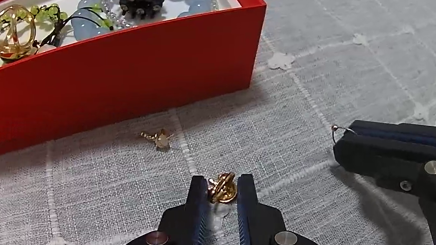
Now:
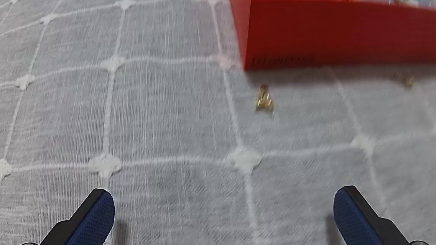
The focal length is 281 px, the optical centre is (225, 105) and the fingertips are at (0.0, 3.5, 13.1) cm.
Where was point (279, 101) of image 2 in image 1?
out of view
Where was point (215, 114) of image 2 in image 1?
out of view
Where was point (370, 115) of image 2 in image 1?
[78, 209]
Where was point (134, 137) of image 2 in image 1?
out of view
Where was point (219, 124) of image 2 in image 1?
out of view
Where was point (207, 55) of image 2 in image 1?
out of view
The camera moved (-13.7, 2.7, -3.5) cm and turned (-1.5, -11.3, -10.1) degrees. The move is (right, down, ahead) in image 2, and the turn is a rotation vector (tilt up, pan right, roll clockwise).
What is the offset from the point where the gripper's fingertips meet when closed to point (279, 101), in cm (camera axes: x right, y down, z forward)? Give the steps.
Match in image 1: out of view, so can't triangulate
Estimated depth: about 15.8 cm
Right of the camera = (x - centre x) * depth / focal length = (279 - 225) * 15.8 / 281 = 3.0 cm
Down from the camera = (y - centre y) * depth / focal length = (101 - 105) * 15.8 / 281 = -0.2 cm
Offset = (right, down, depth) - fingertips = (3.0, -0.2, 15.8) - (0.0, 3.5, 13.1) = (3.0, -3.7, 2.7) cm
Would the fingertips close on that exact spot? no
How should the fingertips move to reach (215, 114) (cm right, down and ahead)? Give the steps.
Match in image 1: out of view, so can't triangulate
Estimated depth: about 15.1 cm
Right of the camera = (x - centre x) * depth / focal length = (215 - 225) * 15.1 / 281 = -0.5 cm
Down from the camera = (y - centre y) * depth / focal length = (114 - 105) * 15.1 / 281 = 0.5 cm
Offset = (right, down, depth) - fingertips = (-0.5, 0.5, 15.1) - (0.0, 3.5, 13.1) = (-0.5, -3.0, 2.0) cm
Would the fingertips close on that exact spot? no
